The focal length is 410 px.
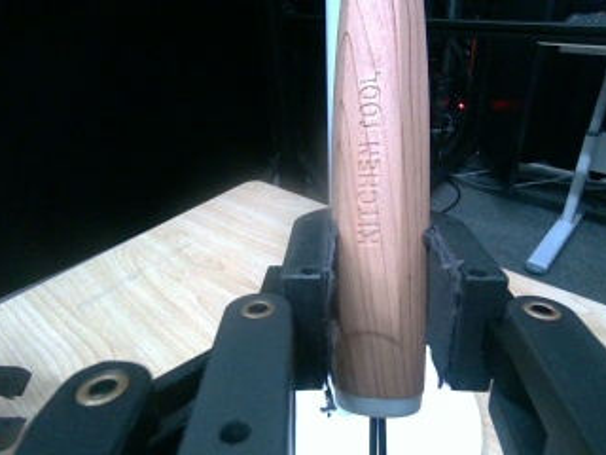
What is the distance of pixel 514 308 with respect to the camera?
0.069 m

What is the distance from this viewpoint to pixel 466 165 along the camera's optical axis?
202.7 centimetres

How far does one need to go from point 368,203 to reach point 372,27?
0.126 ft

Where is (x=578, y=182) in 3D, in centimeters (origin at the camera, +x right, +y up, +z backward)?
(101.4, 16.4, -143.2)

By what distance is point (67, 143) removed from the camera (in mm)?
1113

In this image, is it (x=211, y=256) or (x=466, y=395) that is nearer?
(x=466, y=395)

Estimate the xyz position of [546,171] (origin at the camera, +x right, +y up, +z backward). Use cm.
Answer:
(116.4, 26.7, -187.5)

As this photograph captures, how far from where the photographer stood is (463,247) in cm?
8.2

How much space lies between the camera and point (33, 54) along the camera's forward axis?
3.275 ft

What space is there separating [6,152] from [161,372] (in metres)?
0.906

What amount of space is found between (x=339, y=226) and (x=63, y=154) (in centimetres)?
121.3

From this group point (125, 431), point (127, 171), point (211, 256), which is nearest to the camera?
point (125, 431)

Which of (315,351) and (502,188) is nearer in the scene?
(315,351)

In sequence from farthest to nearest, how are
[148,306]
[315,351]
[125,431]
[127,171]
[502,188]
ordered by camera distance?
[502,188] > [127,171] > [148,306] > [315,351] > [125,431]

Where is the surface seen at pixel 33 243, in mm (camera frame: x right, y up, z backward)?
(-707, -42, -1136)

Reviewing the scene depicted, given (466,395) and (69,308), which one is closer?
(466,395)

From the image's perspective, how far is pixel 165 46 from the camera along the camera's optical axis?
1.214 meters

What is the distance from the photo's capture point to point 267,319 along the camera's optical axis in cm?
6.9

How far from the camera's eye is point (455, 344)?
0.247 feet

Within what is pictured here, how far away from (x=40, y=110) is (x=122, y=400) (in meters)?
1.202

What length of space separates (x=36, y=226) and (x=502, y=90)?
5.650 ft

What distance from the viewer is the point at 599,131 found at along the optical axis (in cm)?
131.6

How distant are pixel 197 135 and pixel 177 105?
12.2cm
